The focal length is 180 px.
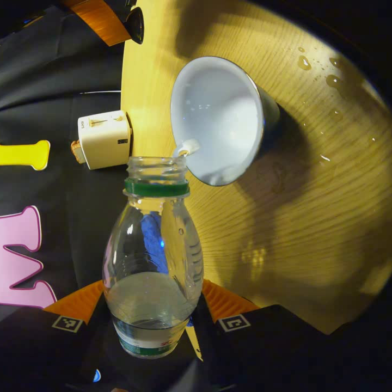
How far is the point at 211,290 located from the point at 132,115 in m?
0.523

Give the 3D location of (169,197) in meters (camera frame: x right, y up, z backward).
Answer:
(-0.013, 0.000, -0.081)

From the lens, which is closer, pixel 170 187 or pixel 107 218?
pixel 170 187

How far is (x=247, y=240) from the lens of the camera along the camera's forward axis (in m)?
0.161

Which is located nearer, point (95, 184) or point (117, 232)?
point (117, 232)

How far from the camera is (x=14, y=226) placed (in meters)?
0.283

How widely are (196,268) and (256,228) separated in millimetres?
81

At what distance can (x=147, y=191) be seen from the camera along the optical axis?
7.8 centimetres

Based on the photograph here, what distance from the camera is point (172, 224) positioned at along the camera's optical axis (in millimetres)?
82

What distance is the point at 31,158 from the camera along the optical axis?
37.4cm

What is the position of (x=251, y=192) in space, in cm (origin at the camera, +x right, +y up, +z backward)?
(4.8, 0.3, -14.5)

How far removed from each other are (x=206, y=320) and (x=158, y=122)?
0.333 metres

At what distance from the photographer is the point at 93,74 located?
1.576ft

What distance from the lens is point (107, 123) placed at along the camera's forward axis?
40.6cm

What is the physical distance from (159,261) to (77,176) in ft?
1.801

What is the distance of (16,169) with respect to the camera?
0.334m

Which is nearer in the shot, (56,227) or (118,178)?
(56,227)
